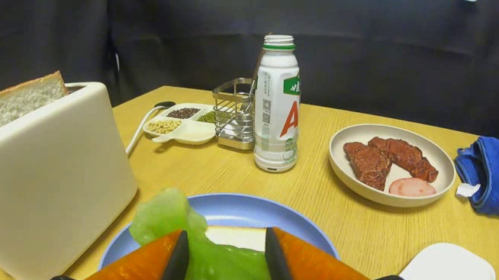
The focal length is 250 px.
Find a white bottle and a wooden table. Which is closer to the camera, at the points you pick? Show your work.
White bottle: at (277, 106), depth ≈ 31.3 cm
Wooden table: at (341, 208), depth ≈ 27.7 cm
Comparison: 27.7 < 31.3
Closer to the camera: wooden table
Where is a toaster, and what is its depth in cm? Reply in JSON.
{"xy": [36, 183], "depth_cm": 15.8}
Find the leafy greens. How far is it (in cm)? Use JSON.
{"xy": [207, 259], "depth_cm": 12.3}
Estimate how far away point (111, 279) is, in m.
0.079
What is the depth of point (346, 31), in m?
0.542
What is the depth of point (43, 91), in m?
0.194
